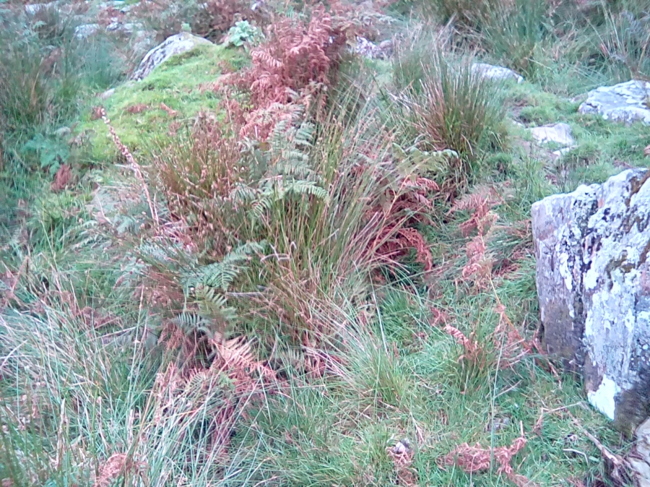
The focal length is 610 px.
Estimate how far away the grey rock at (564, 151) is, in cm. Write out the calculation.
Endpoints: (552, 155), (576, 146)
Actual span ≈ 17.1 cm
Apparent span = √((576 - 552)² + (155 - 146)²) = 26 px
Depth = focal length × actual span / apparent span = 610 × 17.1 / 26 = 401.2 cm
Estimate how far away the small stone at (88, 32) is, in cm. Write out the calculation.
Endpoints: (74, 32), (100, 28)
Actual span ≈ 32.7 cm
Apparent span = √((100 - 74)² + (32 - 28)²) = 26 px
Depth = focal length × actual span / apparent span = 610 × 32.7 / 26 = 767.2 cm
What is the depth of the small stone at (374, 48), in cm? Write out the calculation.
Endpoints: (352, 46), (392, 50)
Actual span ≈ 38.9 cm
Apparent span = √((392 - 352)² + (50 - 46)²) = 40 px
Depth = focal length × actual span / apparent span = 610 × 38.9 / 40 = 593.2 cm
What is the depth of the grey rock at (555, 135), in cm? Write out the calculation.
Endpoints: (532, 136), (571, 129)
Actual span ≈ 28.0 cm
Apparent span = √((571 - 532)² + (136 - 129)²) = 40 px
Depth = focal length × actual span / apparent span = 610 × 28.0 / 40 = 427.0 cm
